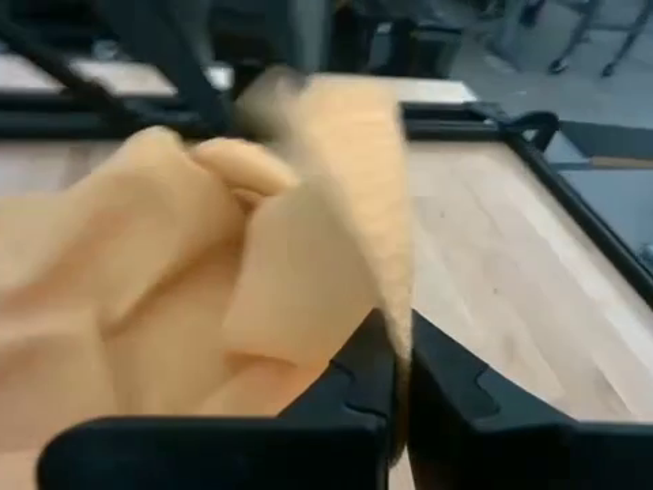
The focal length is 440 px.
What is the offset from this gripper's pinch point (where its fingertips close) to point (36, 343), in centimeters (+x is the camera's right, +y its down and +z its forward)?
(-20.1, 4.3, 18.2)

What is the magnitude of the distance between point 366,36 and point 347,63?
0.17 metres

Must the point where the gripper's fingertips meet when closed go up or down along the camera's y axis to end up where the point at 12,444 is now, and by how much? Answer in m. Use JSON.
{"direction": "down", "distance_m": 0.098}

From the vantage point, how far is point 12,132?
18.33 inches

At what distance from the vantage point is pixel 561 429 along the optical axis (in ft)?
0.12

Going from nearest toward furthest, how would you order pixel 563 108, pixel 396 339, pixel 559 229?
pixel 396 339, pixel 559 229, pixel 563 108

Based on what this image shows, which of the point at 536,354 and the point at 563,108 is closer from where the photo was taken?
the point at 536,354

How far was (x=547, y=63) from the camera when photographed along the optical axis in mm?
3443

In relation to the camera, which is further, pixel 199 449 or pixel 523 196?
pixel 523 196

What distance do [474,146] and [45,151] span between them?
517 millimetres

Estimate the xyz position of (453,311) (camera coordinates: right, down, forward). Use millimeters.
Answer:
(116, 60, 395)

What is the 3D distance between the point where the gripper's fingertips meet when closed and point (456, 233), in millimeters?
386

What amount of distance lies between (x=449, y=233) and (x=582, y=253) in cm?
15.9

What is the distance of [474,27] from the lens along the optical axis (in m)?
3.73

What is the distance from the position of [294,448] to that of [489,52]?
393.5cm

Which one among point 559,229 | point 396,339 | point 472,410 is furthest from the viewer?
point 559,229

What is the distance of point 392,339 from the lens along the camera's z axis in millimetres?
85

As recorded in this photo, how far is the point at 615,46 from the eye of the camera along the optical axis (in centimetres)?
381.3

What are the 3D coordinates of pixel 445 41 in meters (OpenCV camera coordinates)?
(0.574, -0.977, 2.091)

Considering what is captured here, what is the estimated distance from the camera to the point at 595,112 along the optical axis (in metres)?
2.93

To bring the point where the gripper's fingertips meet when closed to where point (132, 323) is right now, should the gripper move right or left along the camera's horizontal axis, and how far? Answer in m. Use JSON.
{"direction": "left", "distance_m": 0.153}

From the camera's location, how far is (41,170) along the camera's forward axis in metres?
0.45

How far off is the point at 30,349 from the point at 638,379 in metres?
0.47

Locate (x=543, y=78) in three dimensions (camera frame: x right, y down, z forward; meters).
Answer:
(1.633, -1.253, 3.215)

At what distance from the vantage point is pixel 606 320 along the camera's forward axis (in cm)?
41.4

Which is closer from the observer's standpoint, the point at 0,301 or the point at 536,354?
the point at 0,301

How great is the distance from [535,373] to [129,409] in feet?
1.02
